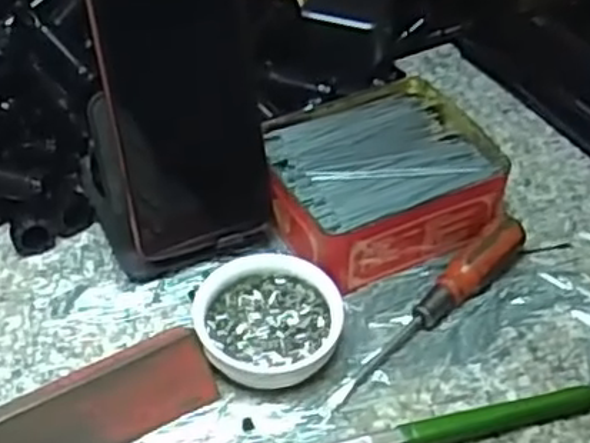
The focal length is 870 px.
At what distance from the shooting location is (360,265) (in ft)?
1.520

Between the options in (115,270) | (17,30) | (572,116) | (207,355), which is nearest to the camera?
(207,355)

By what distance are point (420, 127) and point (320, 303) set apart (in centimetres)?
14.4

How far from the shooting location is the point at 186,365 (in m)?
0.420

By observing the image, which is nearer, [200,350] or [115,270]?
[200,350]

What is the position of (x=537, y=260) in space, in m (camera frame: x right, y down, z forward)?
(0.137, 0.022, 0.494)

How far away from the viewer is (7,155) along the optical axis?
506 mm

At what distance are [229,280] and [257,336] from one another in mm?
33

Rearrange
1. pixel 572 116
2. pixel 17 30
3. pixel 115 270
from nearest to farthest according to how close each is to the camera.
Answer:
pixel 115 270, pixel 17 30, pixel 572 116

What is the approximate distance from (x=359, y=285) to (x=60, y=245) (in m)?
0.173

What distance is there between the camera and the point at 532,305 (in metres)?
0.472

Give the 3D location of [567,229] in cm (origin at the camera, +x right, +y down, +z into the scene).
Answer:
(16.0, 0.4, 51.5)

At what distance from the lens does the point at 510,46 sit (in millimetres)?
635

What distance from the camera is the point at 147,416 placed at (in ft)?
1.345

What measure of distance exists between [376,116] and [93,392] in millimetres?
237

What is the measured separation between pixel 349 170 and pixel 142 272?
5.09 inches

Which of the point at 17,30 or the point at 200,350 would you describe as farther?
the point at 17,30

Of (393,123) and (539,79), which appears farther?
(539,79)

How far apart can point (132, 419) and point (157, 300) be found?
79 millimetres

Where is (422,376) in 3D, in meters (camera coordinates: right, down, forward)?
(0.063, 0.077, 0.438)

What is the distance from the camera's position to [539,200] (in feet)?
1.750

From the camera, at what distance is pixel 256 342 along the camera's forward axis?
0.436 meters

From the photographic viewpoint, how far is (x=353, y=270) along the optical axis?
46.4 cm
